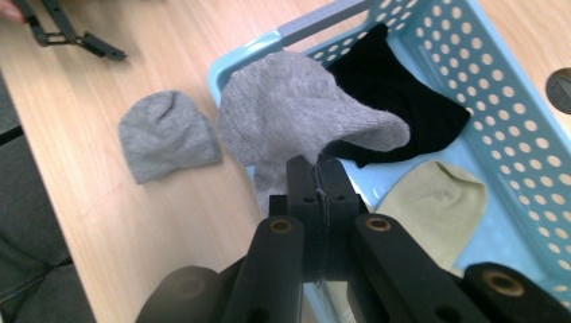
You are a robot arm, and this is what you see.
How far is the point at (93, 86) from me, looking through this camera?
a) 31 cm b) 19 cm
a) 31 cm
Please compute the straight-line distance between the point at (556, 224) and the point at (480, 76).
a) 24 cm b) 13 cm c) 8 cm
b) 13 cm
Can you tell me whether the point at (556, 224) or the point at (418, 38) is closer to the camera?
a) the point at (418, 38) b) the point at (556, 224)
b) the point at (556, 224)
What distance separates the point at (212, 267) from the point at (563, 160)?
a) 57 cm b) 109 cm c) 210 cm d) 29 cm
d) 29 cm
